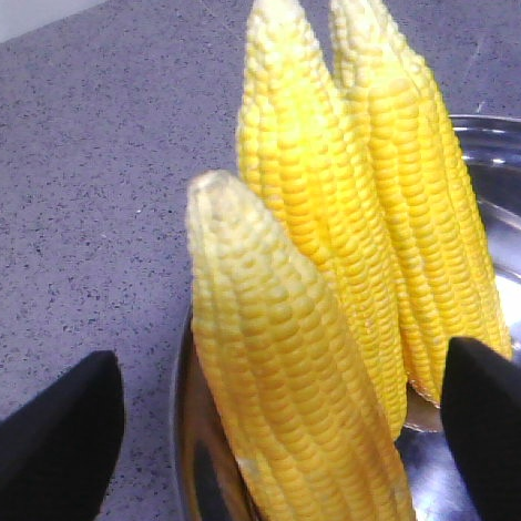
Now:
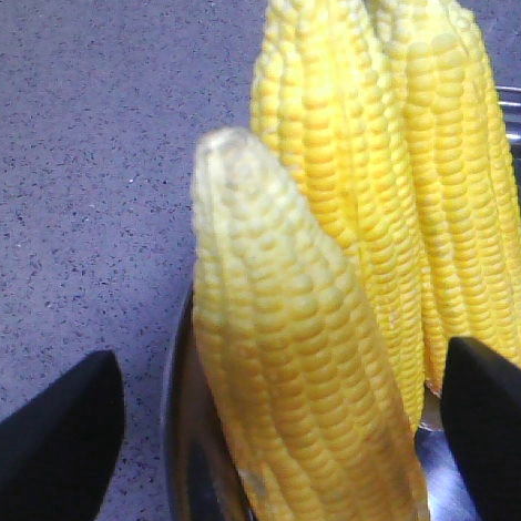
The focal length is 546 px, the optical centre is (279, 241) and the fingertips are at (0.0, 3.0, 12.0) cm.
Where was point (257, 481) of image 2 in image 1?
[252, 467]
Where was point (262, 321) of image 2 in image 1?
[247, 326]
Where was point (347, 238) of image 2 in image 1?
[322, 255]
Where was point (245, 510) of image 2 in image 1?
[245, 498]
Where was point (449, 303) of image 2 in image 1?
[423, 309]
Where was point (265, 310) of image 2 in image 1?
[249, 317]
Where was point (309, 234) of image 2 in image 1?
[284, 253]
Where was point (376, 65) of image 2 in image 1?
[337, 111]
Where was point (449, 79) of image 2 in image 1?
[405, 115]
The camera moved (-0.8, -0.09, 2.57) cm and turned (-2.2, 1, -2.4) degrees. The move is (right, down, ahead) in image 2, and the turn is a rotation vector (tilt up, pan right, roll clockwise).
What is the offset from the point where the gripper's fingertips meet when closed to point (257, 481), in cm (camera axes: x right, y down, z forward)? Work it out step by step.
In image 1: (252, 467)
Lens distortion: small
Without the rotation = (252, 467) rotated by (2.2, -1, 2.4) degrees = (234, 442)
Disparity in y = 442 - 481 = -39 px
Pixels from centre = 442 - 241 = 201 px
Depth = (focal length * move down - pixels from centre * move ahead) / disparity = (546 * (-0.09) - 201 * 2.57) / (-39) = (-49.14 - 516.57) / (-39) = -565.71 / (-39) = 14.5 cm
Right of the camera = (x - centre x) * depth / focal length = (257 - 279) * 14.5 / 546 = -0.6 cm
Down from the camera = (y - centre y) * depth / focal length = (481 - 241) * 14.5 / 546 = 6.4 cm
Offset = (right, down, depth) - fingertips = (-0.6, 6.4, 14.5) - (0.0, 3.0, 12.0) = (-0.6, 3.4, 2.5) cm
If I closed now, would that point be between the fingertips? no
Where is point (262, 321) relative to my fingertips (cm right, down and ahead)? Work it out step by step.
In image 1: (247, 326)
Lens distortion: small
Without the rotation = (247, 326) rotated by (2.2, -1, 2.4) degrees = (235, 303)
Disparity in x = 235 - 262 = -27 px
Pixels from centre = 235 - 279 = -44 px
Depth = (focal length * move right - pixels from centre * move ahead) / disparity = (546 * (-0.8) - (-44) * 2.57) / (-27) = (-436.8 - (-113.08)) / (-27) = -323.72 / (-27) = 12.0 cm
Right of the camera = (x - centre x) * depth / focal length = (262 - 279) * 12.0 / 546 = -0.4 cm
Down from the camera = (y - centre y) * depth / focal length = (321 - 241) * 12.0 / 546 = 1.8 cm
Offset = (right, down, depth) - fingertips = (-0.4, 1.8, 12.0) - (0.0, 3.0, 12.0) = (-0.4, -1.2, 0.0) cm
If I closed now, would that point be between the fingertips? maybe
